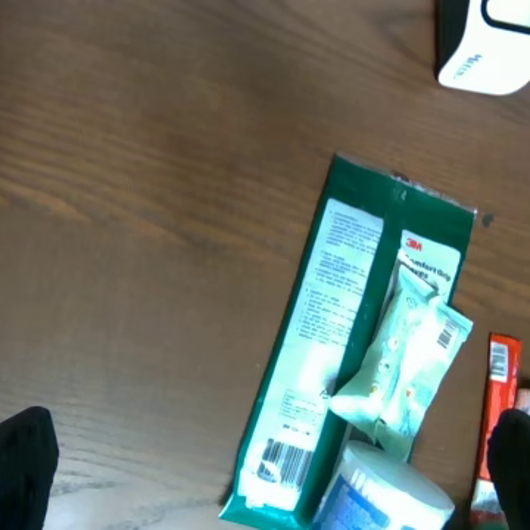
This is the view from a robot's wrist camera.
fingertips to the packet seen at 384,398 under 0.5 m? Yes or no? yes
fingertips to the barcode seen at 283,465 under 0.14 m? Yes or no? no
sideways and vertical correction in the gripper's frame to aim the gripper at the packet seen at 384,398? right: 0.086 m / down: 0.169 m
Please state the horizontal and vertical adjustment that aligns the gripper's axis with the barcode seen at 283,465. right: 0.012 m / down: 0.220 m
